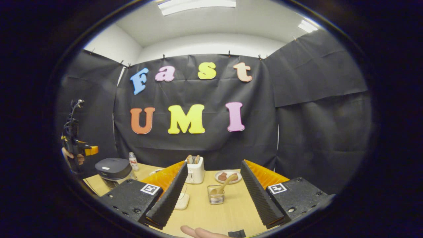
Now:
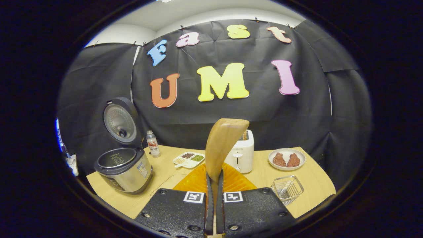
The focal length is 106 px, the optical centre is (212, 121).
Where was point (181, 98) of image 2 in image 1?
[155, 128]
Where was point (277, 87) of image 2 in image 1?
[226, 126]
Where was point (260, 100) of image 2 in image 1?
[212, 136]
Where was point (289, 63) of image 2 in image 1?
[240, 104]
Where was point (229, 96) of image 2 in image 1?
[190, 131]
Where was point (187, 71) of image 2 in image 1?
[161, 106]
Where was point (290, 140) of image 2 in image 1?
[237, 163]
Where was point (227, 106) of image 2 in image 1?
[189, 138]
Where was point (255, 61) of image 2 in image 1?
[214, 103]
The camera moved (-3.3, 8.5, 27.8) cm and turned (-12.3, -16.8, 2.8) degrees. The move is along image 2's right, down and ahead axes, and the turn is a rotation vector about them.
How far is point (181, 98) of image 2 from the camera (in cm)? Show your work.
Same point in image 1: (155, 128)
Lens distortion: too large to triangulate
Estimated depth ~ 75.3 cm
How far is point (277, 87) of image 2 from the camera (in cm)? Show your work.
Same point in image 1: (226, 126)
Lens distortion: too large to triangulate
Estimated depth ~ 57.3 cm
